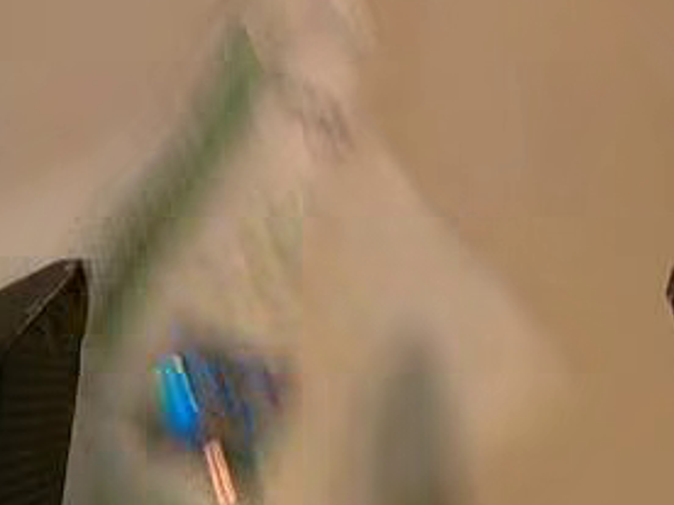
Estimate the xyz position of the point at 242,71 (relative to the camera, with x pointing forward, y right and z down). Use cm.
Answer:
(20.8, -2.0, -3.8)

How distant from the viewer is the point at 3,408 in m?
0.08

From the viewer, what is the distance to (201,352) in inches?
7.09

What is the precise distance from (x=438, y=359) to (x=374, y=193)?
0.120 ft

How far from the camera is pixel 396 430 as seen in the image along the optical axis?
18.4 centimetres

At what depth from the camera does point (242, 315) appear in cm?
18.4

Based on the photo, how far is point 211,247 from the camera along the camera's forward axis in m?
0.19

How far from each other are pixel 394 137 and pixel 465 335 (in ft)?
0.15

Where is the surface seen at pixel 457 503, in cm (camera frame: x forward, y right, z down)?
(18.1, 2.1, 4.4)

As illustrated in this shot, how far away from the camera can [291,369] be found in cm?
18.4

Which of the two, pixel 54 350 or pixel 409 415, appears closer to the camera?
pixel 54 350

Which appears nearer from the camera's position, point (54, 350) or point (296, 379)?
point (54, 350)

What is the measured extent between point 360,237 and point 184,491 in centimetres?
5.9

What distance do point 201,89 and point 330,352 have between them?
0.06 metres

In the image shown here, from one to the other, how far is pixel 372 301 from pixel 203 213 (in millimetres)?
36

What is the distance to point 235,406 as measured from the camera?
179mm

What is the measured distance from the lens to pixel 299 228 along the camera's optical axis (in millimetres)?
195

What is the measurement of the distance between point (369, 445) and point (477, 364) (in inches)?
1.03

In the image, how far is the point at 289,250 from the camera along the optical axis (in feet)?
0.63

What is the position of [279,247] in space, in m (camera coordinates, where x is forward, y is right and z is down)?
(0.192, -0.011, -0.001)
